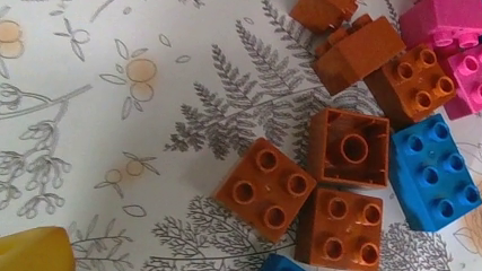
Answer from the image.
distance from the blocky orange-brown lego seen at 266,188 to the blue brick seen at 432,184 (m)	0.08
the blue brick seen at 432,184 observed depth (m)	0.20
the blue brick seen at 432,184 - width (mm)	35
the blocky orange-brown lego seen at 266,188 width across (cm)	3
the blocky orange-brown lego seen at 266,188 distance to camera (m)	0.18
